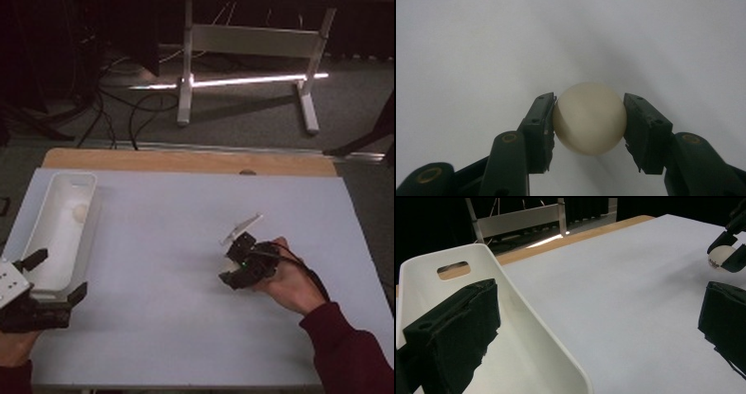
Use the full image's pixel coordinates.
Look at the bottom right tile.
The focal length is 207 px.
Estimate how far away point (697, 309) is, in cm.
29.9
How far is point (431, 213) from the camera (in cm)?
157.8
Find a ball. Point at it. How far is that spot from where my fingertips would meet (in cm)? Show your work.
Where the fingertips would meet: at (597, 294), depth: about 11.4 cm
Ball: at (720, 255), depth: about 29.5 cm
Forward = object depth - fingertip depth = 29.5 - 11.4 = 18.1 cm
Right of the fingertips: about 19.3 cm
Down from the fingertips: about -4.4 cm
Straight-line distance = sqrt(forward^2 + right^2 + down^2) = sqrt(18.1^2 + 19.3^2 + (-4.4)^2) = 26.8 cm
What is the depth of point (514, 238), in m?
2.18
